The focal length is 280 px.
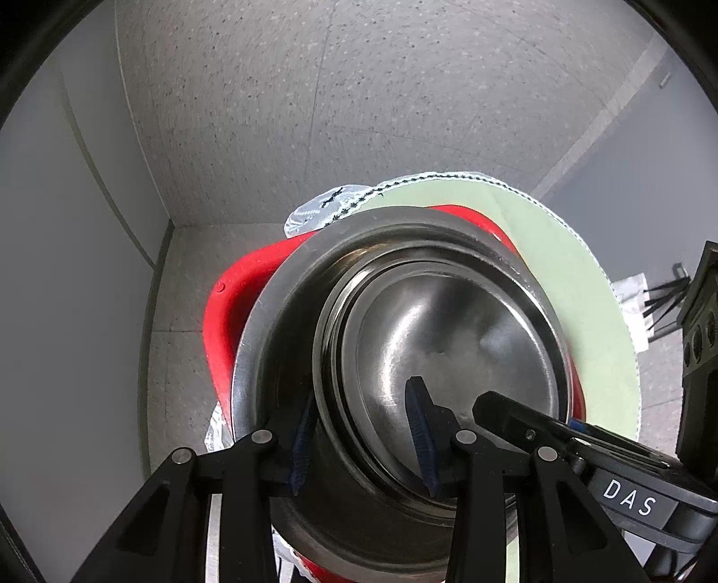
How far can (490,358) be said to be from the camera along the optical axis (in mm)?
154

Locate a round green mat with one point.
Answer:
(584, 287)

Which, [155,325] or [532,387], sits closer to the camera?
[532,387]

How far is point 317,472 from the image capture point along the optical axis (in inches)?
4.11

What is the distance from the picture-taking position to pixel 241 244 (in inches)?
51.22

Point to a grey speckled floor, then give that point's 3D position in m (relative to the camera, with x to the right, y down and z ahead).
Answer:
[314, 112], at (-0.130, -0.664, 0.767)

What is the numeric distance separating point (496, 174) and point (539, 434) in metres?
1.283

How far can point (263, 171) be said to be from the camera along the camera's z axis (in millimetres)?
1012

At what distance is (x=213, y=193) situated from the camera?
42.94 inches

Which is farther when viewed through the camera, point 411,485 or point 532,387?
point 532,387

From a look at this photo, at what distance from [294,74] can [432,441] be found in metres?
0.946

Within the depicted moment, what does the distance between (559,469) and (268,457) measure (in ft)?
0.283

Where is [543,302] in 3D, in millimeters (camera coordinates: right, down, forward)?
(122, -5, 150)

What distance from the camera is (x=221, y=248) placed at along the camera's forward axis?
1272mm

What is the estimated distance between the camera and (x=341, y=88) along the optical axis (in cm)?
67.7

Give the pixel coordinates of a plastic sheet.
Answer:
(314,206)

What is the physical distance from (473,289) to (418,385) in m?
0.068

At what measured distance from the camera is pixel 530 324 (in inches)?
6.03

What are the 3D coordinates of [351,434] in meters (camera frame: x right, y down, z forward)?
(-0.001, 0.050, 0.106)

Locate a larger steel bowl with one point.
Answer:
(269, 341)

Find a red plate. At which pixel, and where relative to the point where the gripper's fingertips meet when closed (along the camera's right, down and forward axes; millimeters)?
(225, 305), offset (-90, -38, 53)

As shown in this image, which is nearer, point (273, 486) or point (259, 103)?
point (273, 486)
